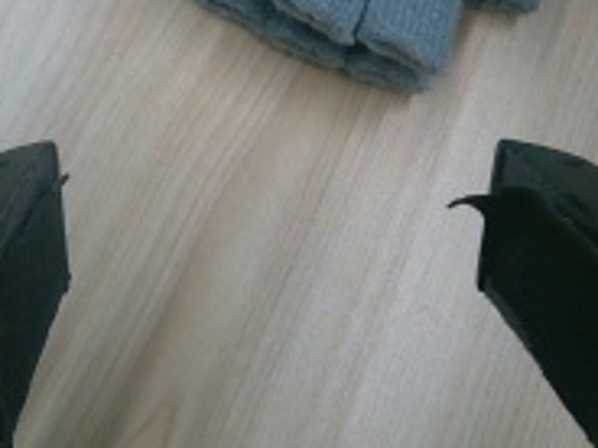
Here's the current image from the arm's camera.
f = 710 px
What is the depth value of pixel column 151, row 21? 19.6 centimetres
How big is the depth gap between pixel column 342, row 56 and pixel column 138, row 420? 3.0 centimetres
Pixel column 216, row 8 vs pixel column 105, row 348: is the first one nearer the camera? (yes/no) no
How far would I have to move to get from pixel column 105, row 348 to pixel column 342, row 56 in a straight line? 10.3 centimetres
Report the depth value at pixel column 128, row 274. 17.8 centimetres
Judging from the image, how far is pixel column 216, row 8 from pixel column 151, row 21? 1.9 centimetres
